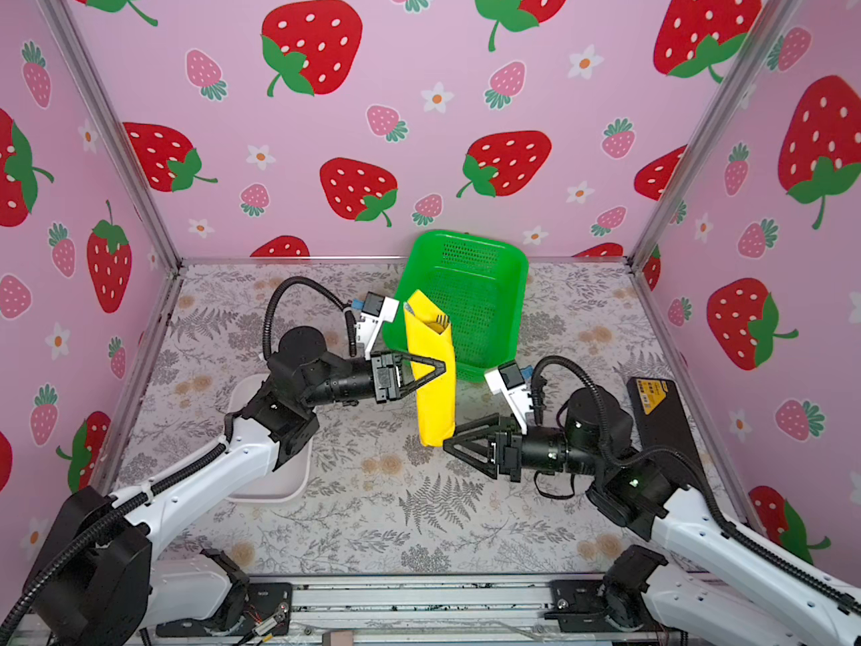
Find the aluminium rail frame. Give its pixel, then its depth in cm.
(386, 624), 74.0 cm
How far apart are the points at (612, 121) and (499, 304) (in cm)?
45.1
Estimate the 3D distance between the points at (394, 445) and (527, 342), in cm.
38.7
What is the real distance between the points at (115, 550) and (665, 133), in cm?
117.7
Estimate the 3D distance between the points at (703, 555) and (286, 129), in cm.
96.2
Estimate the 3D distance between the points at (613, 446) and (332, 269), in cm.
82.1
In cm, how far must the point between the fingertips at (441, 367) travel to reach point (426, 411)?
6.4
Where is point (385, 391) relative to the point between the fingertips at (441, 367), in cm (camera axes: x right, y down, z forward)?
-7.7, 2.3, -5.8
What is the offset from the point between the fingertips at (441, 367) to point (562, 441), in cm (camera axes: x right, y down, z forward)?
15.0, 9.0, -4.9
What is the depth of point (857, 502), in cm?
69.3
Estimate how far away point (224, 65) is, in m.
0.912
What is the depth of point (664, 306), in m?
1.170
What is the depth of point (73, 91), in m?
0.895
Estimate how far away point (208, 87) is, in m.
0.942
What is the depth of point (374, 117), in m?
0.994
